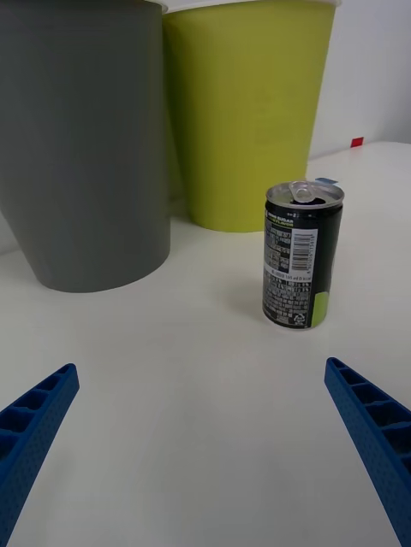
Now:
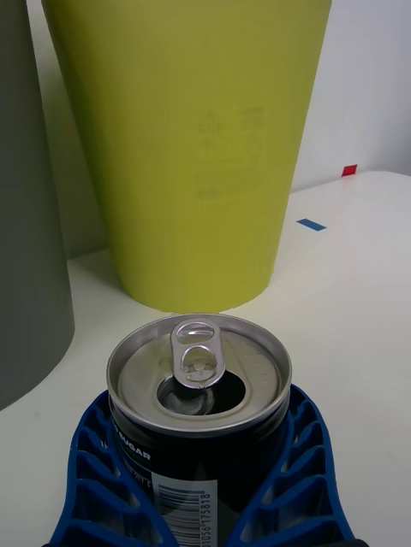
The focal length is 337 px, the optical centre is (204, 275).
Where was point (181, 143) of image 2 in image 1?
[245, 110]
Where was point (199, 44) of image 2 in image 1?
[258, 51]
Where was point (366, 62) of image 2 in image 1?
[366, 50]
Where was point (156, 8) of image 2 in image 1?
[235, 33]
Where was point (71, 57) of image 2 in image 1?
[178, 62]
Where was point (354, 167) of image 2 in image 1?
[361, 139]
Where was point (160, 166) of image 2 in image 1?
[231, 125]
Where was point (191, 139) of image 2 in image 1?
[251, 107]
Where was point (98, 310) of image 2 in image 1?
[181, 234]
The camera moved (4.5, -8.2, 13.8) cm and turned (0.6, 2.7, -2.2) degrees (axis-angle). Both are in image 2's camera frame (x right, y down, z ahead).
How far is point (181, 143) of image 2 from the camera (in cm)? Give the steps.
Match in image 1: (245, 110)
Lens distortion: small
Without the rotation = (245, 110) rotated by (-0.6, -2.7, 2.2) degrees = (235, 117)
Parallax in x = 235 − 181 = 54 px
Pixels from centre = 235 − 204 = 31 px
Depth = (focal length × move right − pixels from centre × move ahead) / parallax = (337 × 4.5 − 31 × 13.8) / 54 = (1516.5 − 427.8) / 54 = 1088.7 / 54 = 20.2 cm
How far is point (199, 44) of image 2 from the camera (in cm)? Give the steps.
Match in image 1: (258, 51)
Lens distortion: small
Without the rotation = (258, 51) rotated by (-0.6, -2.7, 2.2) degrees = (250, 59)
Parallax in x = 250 − 199 = 51 px
Pixels from centre = 250 − 204 = 46 px
Depth = (focal length × move right − pixels from centre × move ahead) / parallax = (337 × 4.5 − 46 × 13.8) / 51 = (1516.5 − 634.8) / 51 = 881.7 / 51 = 17.3 cm
